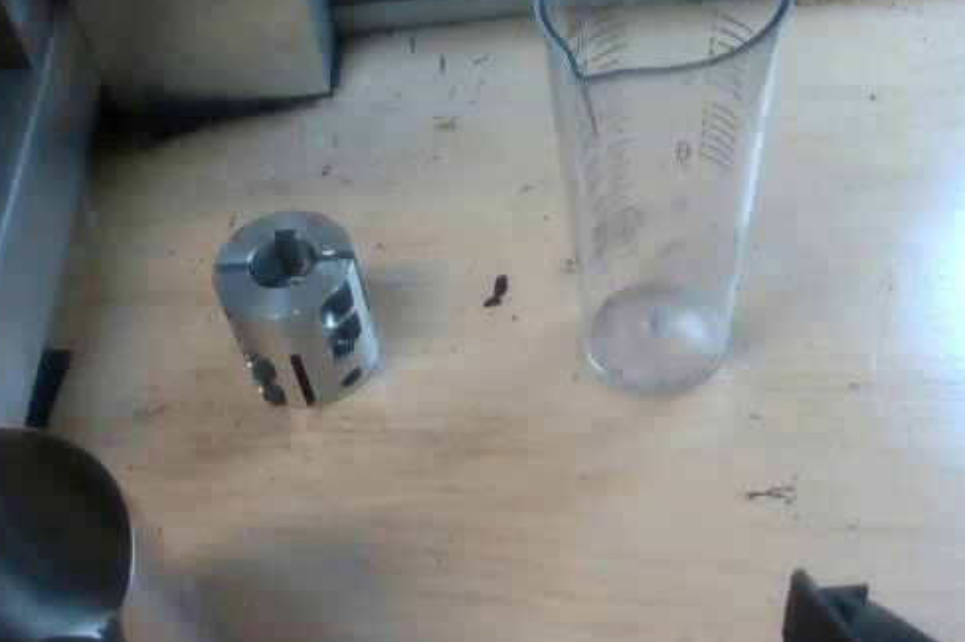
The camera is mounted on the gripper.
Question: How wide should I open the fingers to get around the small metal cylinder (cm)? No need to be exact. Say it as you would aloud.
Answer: four centimetres

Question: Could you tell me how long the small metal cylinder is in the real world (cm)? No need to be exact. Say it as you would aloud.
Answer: six centimetres

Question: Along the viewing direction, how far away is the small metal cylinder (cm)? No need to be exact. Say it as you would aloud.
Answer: thirty-five centimetres

